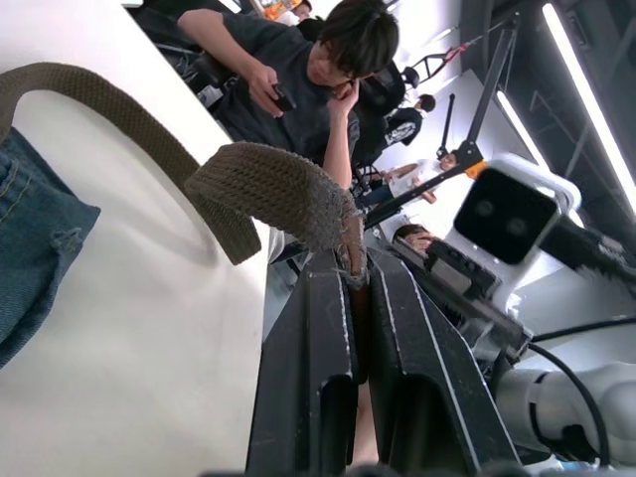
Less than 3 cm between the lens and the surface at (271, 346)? No
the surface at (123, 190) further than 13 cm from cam Yes
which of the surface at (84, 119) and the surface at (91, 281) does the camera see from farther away The surface at (84, 119)
